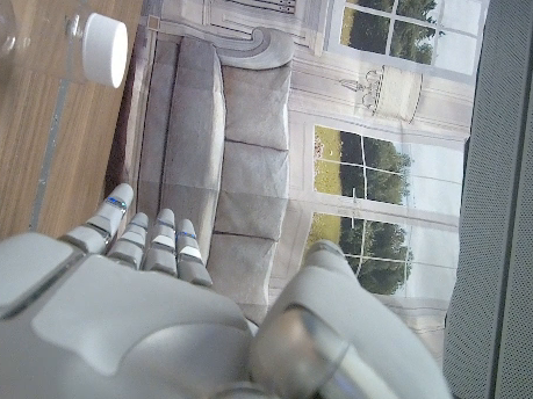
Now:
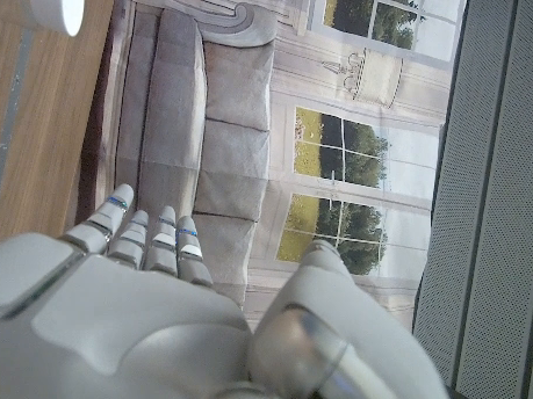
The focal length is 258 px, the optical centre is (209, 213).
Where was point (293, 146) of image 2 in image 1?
[312, 165]
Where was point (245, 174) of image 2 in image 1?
[265, 194]
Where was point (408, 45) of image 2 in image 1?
[427, 61]
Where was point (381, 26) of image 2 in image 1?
[399, 43]
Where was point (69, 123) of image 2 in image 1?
[96, 151]
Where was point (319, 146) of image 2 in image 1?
[339, 164]
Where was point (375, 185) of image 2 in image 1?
[399, 202]
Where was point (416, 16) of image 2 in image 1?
[435, 32]
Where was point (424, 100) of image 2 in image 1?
[447, 114]
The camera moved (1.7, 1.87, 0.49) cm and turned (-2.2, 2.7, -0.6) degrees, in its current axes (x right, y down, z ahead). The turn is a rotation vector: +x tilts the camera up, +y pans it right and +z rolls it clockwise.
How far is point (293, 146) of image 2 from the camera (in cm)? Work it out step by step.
In image 1: (312, 165)
Lens distortion: small, but non-square pixels can throw off triangulation
Estimated depth ≈ 57.4 cm
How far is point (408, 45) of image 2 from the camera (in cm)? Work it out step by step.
In image 1: (427, 61)
Lens distortion: small, but non-square pixels can throw off triangulation
Estimated depth ≈ 63.4 cm
